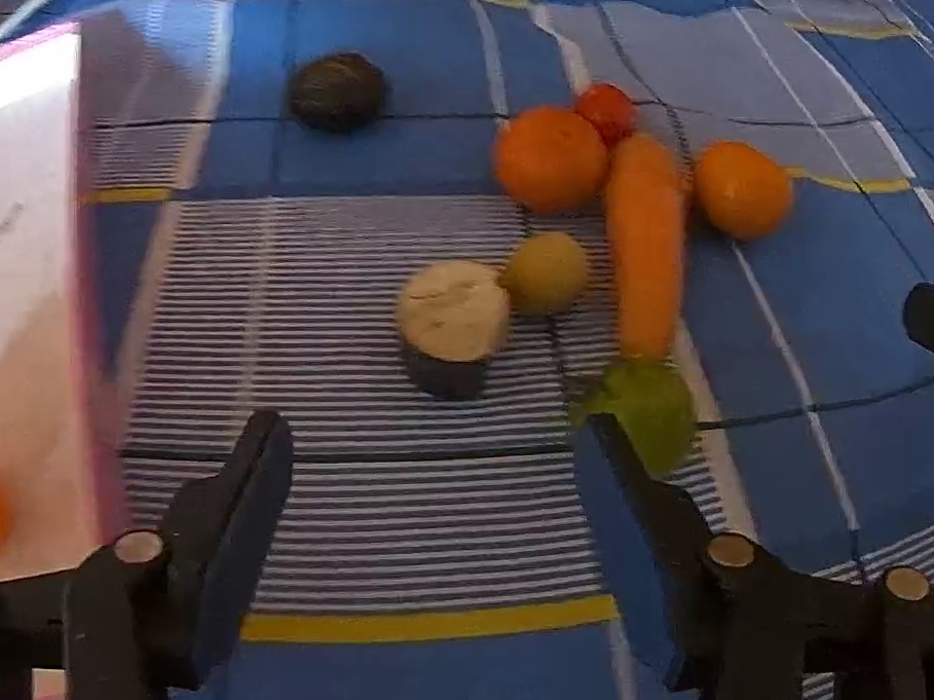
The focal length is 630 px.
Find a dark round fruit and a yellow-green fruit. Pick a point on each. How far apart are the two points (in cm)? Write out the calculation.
Dark round fruit: at (337, 93), depth ≈ 25.2 cm
Yellow-green fruit: at (546, 272), depth ≈ 18.9 cm
Offset in the image plane ≈ 10.3 cm
Depth offset = 25.2 - 18.9 = 6.3 cm
Straight-line distance = √(offset in the image plane² + depth offset²) = √(10.3² + 6.3²) = 12.1 cm
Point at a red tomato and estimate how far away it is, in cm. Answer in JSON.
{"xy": [607, 110], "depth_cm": 24.9}
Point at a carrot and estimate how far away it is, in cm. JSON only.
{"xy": [648, 252], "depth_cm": 19.4}
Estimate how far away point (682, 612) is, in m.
0.067
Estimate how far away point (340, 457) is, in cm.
16.4
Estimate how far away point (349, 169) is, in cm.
24.6
